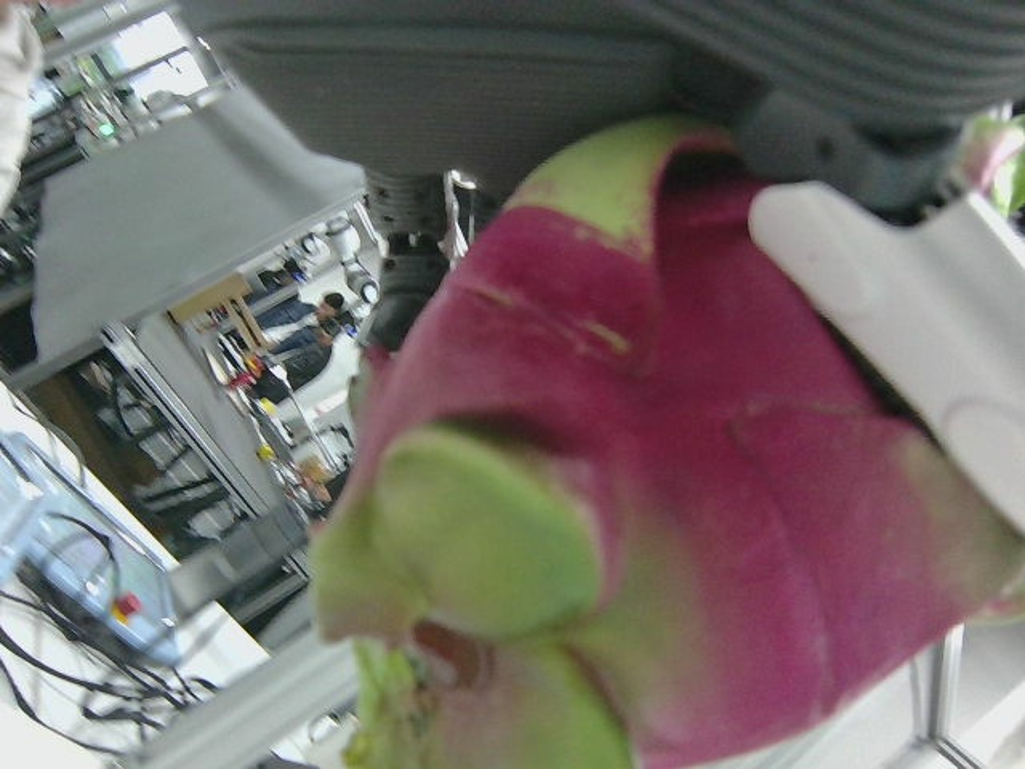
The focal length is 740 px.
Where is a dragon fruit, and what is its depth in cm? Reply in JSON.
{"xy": [638, 532], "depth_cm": 8.5}
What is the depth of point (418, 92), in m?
0.089
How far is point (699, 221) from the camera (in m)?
0.089
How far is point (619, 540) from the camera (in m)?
0.084
